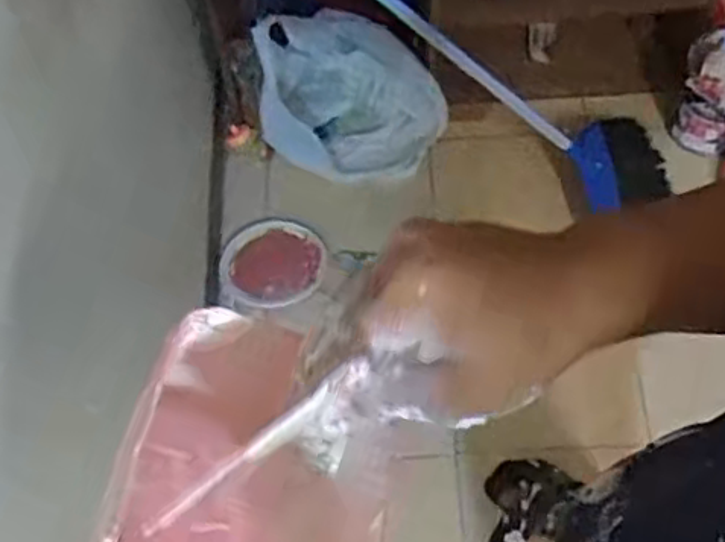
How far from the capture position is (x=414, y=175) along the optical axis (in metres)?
1.587

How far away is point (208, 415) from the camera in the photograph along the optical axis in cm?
44.1

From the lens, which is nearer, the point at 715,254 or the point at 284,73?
the point at 715,254

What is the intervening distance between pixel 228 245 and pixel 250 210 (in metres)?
0.149

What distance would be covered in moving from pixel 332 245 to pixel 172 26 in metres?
0.448

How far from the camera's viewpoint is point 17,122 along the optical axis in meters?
1.002

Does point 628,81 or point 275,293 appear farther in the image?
point 628,81

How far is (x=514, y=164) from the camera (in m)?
1.613

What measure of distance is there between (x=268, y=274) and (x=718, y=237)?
1.145 m

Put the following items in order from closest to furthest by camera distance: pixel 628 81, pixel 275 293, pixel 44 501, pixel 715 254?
pixel 715 254, pixel 44 501, pixel 275 293, pixel 628 81

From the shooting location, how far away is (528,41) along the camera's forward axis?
5.271ft

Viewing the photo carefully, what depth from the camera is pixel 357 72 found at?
1580 millimetres

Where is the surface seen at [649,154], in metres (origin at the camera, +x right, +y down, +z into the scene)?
(0.490, -0.200, 1.510)

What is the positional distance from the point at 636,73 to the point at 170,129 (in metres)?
0.851

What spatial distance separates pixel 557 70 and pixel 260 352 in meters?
1.359

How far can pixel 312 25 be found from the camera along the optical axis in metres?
1.516

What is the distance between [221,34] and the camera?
1466 mm

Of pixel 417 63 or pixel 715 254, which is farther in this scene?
pixel 417 63

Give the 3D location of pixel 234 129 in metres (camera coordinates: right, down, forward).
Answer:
(-0.228, -0.252, 1.587)

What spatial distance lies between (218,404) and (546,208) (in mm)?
1282

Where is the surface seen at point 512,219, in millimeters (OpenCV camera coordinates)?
(282, -97, 1656)

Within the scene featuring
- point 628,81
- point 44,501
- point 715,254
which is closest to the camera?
point 715,254

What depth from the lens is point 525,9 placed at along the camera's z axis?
1.525 metres
